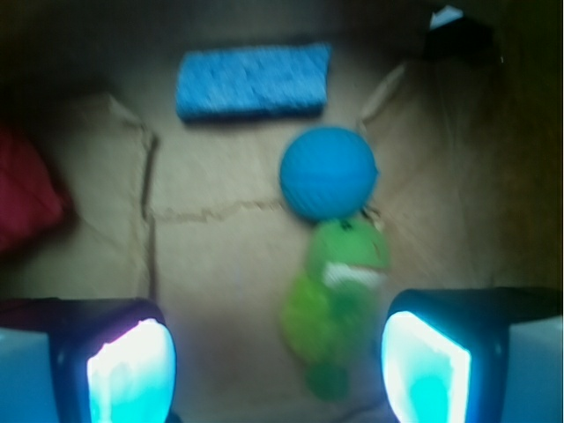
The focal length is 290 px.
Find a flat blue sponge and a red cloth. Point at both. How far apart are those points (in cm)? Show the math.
Flat blue sponge: at (252, 79), depth ≈ 12.1 cm
Red cloth: at (26, 189), depth ≈ 9.9 cm
Offset in the image plane ≈ 9.4 cm
Depth offset = 12.1 − 9.9 = 2.2 cm
Total distance = √(offset in the image plane² + depth offset²) = √(9.4² + 2.2²) = 9.7 cm
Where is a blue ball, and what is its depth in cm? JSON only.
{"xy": [330, 174], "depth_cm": 10.5}
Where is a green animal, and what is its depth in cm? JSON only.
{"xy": [338, 300], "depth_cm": 10.4}
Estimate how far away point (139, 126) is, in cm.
12.8
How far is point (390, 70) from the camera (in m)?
0.137
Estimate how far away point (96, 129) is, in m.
0.130
